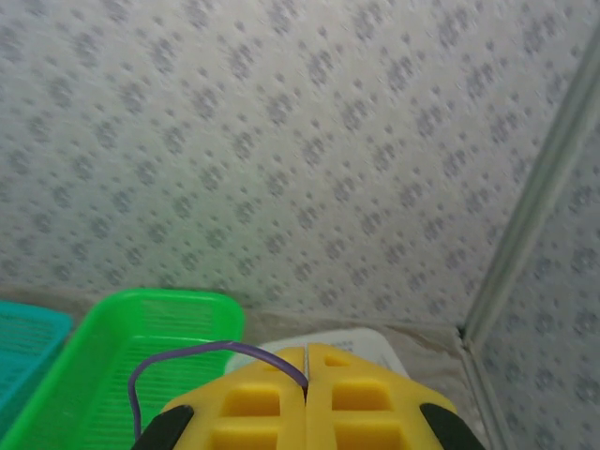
1. What's the as-the-crow-flies distance from the spot at x=97, y=22 to the spot at x=490, y=222? Answer in cm. Just the number.
70.7
2. Is the spot at x=490, y=222 nearer to the camera than the spot at x=275, y=394, or the other way round?
spot at x=275, y=394
3. The spot at x=29, y=358 to the spot at x=454, y=65, how far? Answer in cm. Just the number.
84.5
4. Say whether the spot at x=454, y=65 is located less than 37 cm from the camera that shot this.
Nope
5. Quick one: depth of the spot at x=97, y=22? Answer in cm. Just the number.
51.6
6. What's the camera's distance to the spot at x=337, y=164? Answer in cm. Just the number.
61.2
7. I'd like the distance from the camera to the spot at x=29, y=358. Answer in cm. Just the number.
63.8
8. Checking: how far is the spot at x=272, y=188 from my camera right now? Answer in cm. Just the number.
64.5
